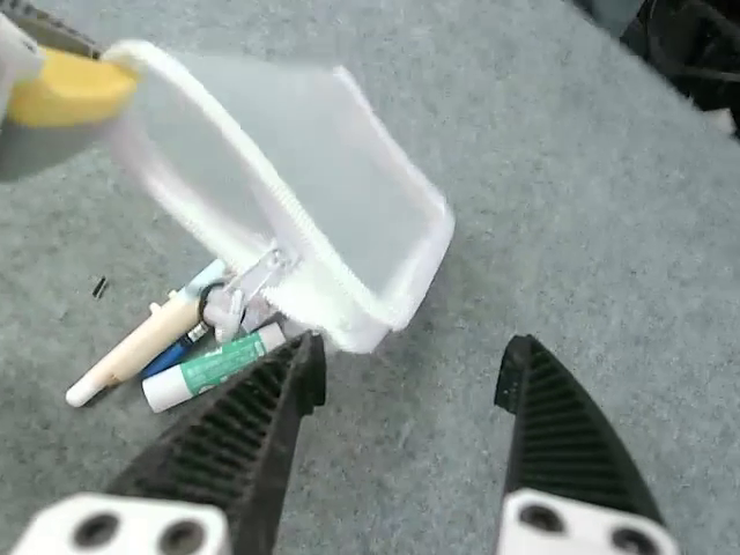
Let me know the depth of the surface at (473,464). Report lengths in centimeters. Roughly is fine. The camera is 32 centimeters from the surface at (473,464).
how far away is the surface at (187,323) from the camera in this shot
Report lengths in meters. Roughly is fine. Looks like 0.30 meters.
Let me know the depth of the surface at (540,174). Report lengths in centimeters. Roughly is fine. 39 centimeters from the camera.
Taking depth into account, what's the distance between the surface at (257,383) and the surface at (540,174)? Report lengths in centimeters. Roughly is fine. It comes to 33 centimeters.
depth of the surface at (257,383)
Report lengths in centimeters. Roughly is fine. About 11 centimeters.
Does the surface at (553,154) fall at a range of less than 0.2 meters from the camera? nope
